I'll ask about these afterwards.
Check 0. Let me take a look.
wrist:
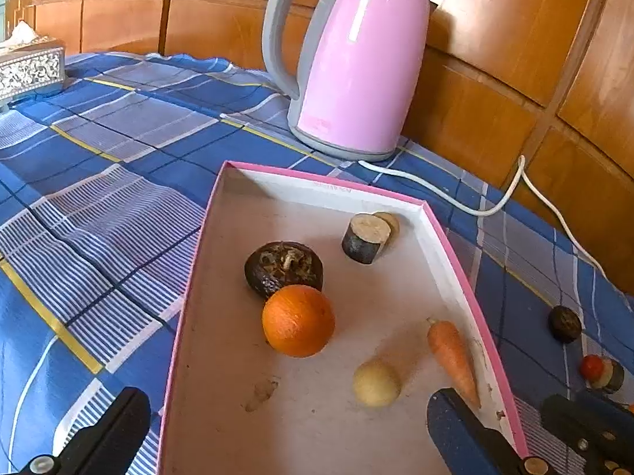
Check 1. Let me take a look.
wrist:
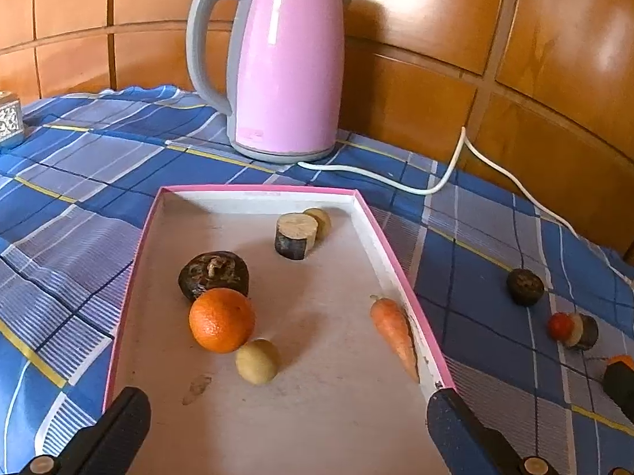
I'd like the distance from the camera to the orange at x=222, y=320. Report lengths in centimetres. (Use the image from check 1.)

19.2 centimeters

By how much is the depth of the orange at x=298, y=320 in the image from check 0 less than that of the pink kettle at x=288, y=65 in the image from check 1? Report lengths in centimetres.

15.8 centimeters

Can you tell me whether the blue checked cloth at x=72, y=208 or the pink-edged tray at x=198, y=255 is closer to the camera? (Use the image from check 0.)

the pink-edged tray

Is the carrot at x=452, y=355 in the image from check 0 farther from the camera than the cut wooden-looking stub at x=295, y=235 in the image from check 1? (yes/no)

no

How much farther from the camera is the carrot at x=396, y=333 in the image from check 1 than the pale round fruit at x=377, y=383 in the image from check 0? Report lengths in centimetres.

4.6 centimeters

